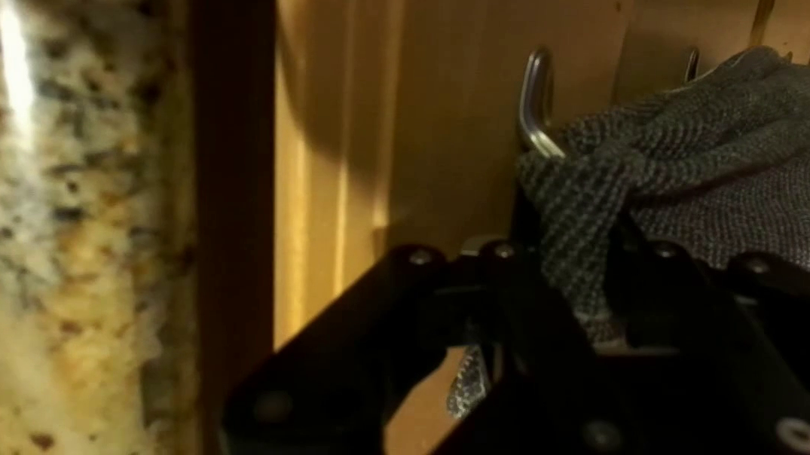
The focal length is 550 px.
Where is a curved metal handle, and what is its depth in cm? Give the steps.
Pixel: (538, 75)
Edge pixels: (529, 56), (543, 155)
Size in pixels = √((543 − 529)² + (155 − 56)²) = 100 px
Real size ≈ 2.9 cm
Depth = focal length × real size ÷ size in pixels = 550 × 2.9 ÷ 100 = 15.9 cm
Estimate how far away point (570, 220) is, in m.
0.154
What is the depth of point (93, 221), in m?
0.087
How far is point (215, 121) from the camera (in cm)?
10.9
